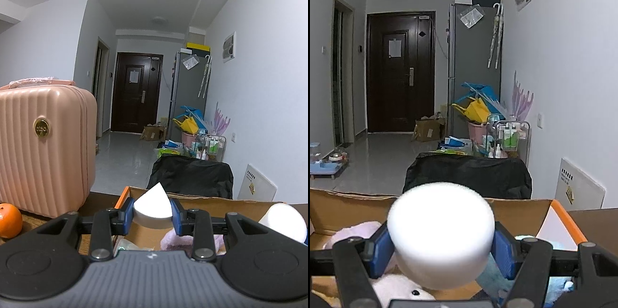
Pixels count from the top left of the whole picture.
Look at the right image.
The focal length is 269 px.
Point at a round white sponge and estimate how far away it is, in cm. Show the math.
Location: (440, 235)
Opposite edges: (394, 247), (495, 222)
Size in pixels = √((495 − 394)² + (247 − 222)²) = 104 px
Actual size ≈ 5.0 cm
Distance = focal length × actual size / size in pixels = 269 × 5.0 / 104 = 12.9 cm
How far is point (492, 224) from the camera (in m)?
0.13
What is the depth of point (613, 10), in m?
0.73
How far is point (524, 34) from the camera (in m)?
1.85
